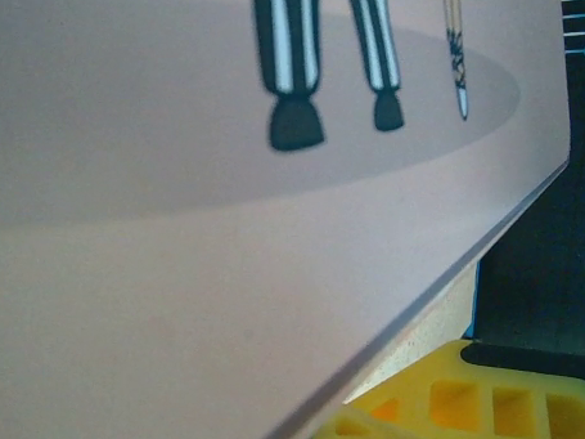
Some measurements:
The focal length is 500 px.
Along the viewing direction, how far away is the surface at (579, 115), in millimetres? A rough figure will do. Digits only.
581
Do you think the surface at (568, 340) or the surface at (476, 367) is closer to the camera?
surface at (476, 367)
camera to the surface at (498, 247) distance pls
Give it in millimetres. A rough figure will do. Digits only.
652
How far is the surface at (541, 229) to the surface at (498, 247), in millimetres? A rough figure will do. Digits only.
57
